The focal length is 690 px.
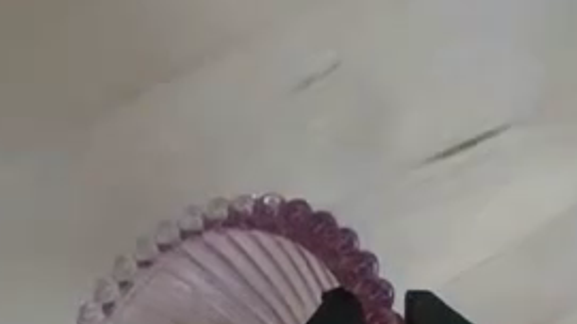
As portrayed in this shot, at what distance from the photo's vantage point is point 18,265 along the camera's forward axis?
13.9 centimetres

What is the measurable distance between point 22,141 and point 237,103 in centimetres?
4.3

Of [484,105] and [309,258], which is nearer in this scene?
[309,258]

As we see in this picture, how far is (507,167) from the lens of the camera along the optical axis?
0.192m

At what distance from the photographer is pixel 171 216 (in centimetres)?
15.0

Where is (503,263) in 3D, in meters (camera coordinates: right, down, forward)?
(0.067, 0.031, 0.209)

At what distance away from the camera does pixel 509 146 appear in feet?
0.620

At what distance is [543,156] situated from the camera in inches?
7.78

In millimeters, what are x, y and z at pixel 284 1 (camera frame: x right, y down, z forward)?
(-1, -32, 142)

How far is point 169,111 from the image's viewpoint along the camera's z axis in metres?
0.140

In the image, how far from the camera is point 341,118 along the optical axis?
0.524ft

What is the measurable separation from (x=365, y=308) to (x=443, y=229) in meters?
0.098

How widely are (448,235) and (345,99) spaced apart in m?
0.058

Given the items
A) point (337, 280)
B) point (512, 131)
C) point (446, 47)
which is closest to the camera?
point (337, 280)

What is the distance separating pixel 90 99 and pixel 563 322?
186mm

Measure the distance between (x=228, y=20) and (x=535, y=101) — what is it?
9.3cm

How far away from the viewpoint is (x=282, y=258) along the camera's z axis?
119 millimetres

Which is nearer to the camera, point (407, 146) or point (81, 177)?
point (81, 177)

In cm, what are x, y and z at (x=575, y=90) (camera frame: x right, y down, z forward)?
(8.1, -2.0, 19.2)

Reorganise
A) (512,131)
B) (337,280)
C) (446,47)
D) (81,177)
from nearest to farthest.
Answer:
(337,280) < (81,177) < (446,47) < (512,131)

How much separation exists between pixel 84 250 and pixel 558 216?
0.144 meters

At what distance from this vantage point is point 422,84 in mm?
166
